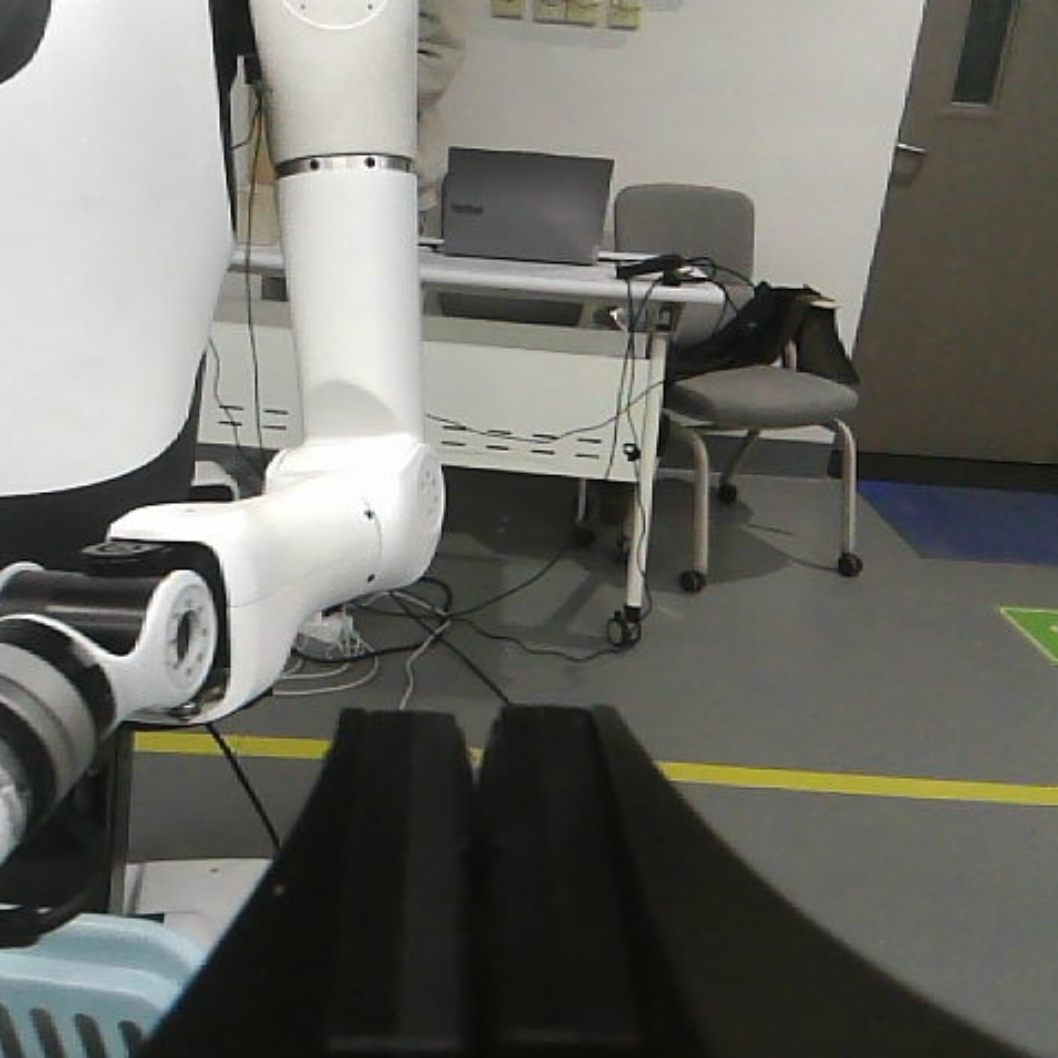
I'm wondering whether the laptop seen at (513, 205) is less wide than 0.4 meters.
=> Yes
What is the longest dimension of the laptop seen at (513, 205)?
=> I'd put the laptop seen at (513, 205) at 0.34 meters.
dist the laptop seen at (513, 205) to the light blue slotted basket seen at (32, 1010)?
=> Just about 2.04 meters.
